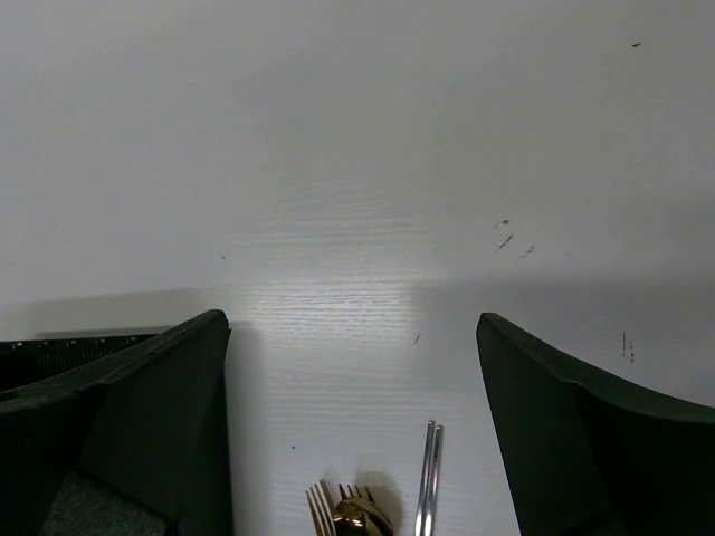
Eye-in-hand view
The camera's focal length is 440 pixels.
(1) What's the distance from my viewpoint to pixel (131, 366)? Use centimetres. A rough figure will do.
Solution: 9 centimetres from the camera.
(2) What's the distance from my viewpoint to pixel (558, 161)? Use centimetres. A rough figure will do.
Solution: 26 centimetres from the camera.
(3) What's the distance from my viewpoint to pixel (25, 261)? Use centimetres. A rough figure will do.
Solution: 39 centimetres from the camera.
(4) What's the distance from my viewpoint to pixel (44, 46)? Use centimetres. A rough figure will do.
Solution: 39 centimetres from the camera.
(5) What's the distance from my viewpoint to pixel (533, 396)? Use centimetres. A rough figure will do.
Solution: 10 centimetres from the camera.
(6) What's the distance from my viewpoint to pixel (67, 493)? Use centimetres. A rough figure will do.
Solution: 7 centimetres from the camera.
